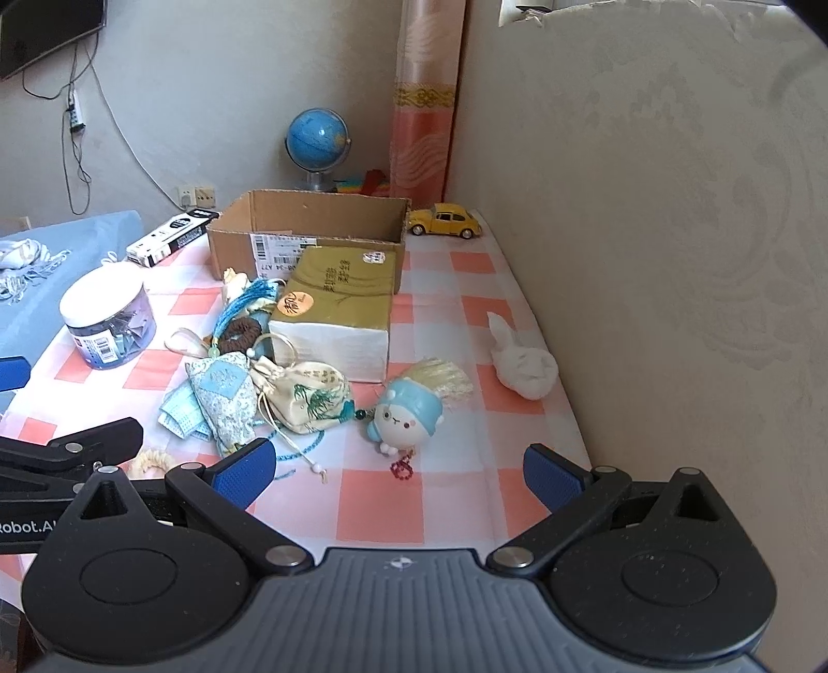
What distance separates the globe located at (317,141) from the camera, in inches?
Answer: 41.1
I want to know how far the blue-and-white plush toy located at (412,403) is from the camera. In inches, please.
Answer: 10.2
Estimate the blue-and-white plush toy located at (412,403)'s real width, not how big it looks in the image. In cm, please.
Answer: 4.4
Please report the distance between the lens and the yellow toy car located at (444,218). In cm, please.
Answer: 55.0
